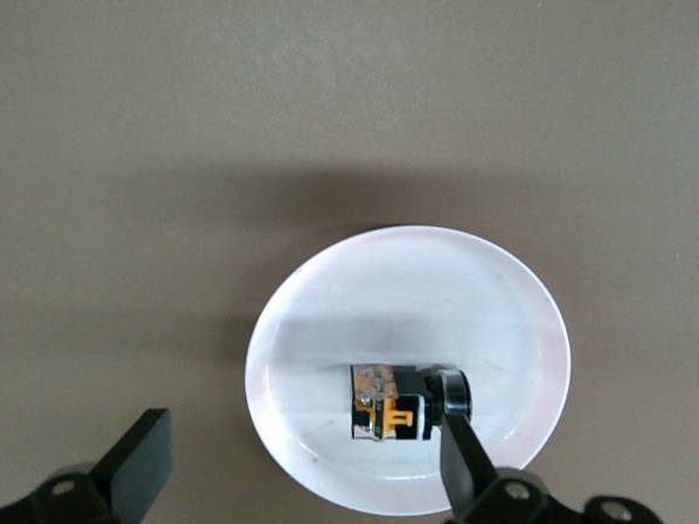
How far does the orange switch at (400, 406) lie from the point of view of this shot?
Around 248 millimetres.
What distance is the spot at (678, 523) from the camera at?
Around 320 millimetres.
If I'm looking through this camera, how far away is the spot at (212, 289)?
Around 265 millimetres.
